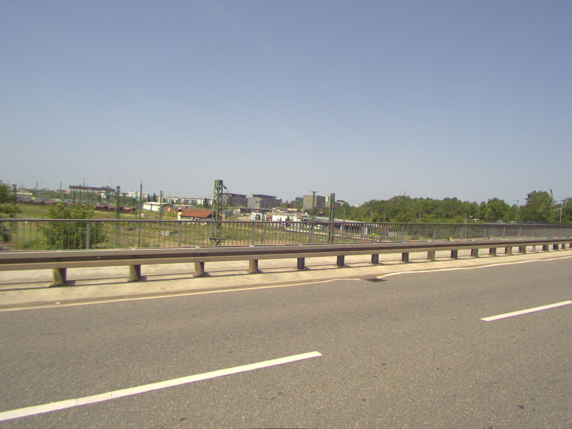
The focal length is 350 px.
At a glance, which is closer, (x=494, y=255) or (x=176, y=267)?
(x=176, y=267)

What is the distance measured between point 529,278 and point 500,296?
281 centimetres

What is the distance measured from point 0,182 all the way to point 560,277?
40.2 meters

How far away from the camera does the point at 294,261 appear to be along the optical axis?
9605mm

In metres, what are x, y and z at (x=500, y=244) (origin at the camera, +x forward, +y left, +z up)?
(16.77, -10.13, -1.37)

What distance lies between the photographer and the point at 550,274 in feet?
31.5

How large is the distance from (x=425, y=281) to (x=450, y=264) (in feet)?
10.9

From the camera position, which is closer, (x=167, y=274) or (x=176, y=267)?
(x=167, y=274)

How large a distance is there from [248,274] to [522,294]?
18.4 ft

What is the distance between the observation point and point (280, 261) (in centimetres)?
944

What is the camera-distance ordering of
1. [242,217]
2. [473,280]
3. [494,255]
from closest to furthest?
[473,280]
[242,217]
[494,255]

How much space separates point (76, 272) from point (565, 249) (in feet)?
65.6

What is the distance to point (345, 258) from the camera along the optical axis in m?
10.4

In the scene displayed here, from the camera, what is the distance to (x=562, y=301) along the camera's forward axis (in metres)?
6.42

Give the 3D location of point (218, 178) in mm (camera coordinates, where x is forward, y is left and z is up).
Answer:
(21367, 4117, 2109)

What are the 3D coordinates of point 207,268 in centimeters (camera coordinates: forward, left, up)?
(821, 184, -121)

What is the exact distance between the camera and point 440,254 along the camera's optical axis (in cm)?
1235

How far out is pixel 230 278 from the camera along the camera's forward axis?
7.61 meters

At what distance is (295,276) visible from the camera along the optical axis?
8.17 m

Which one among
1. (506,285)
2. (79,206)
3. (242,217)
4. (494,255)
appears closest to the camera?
(506,285)

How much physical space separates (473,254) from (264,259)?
806 cm

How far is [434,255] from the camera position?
1198cm

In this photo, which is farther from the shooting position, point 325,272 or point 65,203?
point 65,203
